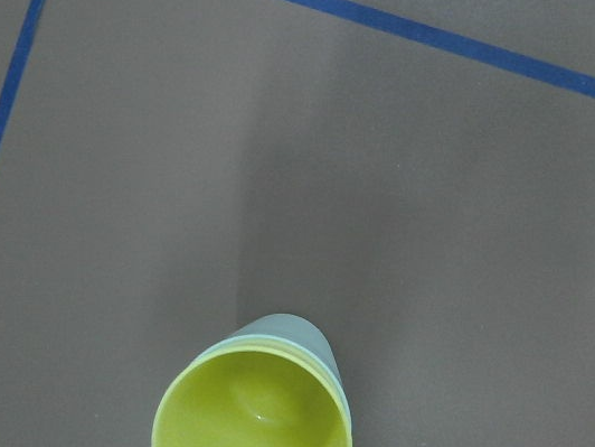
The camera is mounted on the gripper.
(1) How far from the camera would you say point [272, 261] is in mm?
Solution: 294 millimeters
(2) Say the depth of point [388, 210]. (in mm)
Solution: 286 millimeters
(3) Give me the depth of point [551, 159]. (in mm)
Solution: 277 millimeters
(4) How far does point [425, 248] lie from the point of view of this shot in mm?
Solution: 286 millimeters
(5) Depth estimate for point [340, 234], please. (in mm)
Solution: 290 millimeters
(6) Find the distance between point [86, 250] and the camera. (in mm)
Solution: 304 millimeters
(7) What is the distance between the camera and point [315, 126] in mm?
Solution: 287 millimeters
